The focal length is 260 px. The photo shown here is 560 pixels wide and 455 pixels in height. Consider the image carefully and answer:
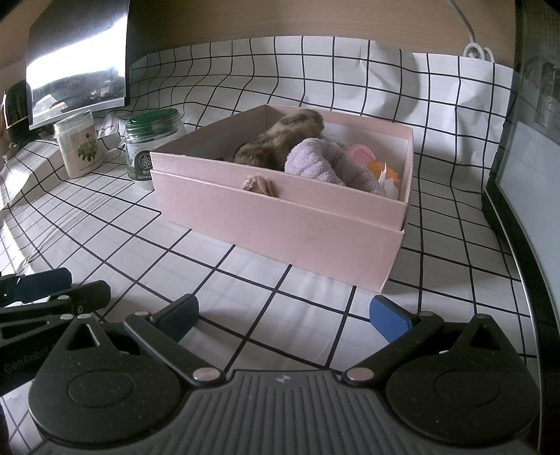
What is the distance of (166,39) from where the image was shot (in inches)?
15.00

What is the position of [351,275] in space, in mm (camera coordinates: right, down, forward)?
(45, 25, 164)

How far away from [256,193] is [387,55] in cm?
26.9

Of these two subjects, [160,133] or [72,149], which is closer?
[160,133]

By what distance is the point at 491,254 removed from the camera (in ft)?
0.624

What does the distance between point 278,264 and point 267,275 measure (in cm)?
1.3

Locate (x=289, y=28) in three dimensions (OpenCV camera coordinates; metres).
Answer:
(0.010, -0.312, 0.301)

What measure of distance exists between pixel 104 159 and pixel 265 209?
0.386m

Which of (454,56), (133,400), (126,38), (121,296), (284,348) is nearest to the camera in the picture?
(133,400)

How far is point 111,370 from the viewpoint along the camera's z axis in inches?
1.93

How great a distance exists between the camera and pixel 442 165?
0.944ft

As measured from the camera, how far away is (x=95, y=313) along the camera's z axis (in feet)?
0.469

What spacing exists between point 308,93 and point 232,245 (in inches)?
10.66

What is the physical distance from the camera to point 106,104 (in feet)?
1.096

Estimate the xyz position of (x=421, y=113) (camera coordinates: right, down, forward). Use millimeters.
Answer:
(187, -164, 286)

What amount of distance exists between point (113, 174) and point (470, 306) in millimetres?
450

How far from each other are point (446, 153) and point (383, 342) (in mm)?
271

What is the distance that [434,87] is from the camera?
0.845ft

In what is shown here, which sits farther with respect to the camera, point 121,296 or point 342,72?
point 342,72

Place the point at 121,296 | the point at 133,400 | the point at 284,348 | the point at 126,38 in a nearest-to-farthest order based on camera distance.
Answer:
the point at 133,400, the point at 284,348, the point at 121,296, the point at 126,38

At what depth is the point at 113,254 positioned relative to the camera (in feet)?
0.629

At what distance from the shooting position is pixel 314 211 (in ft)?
0.488
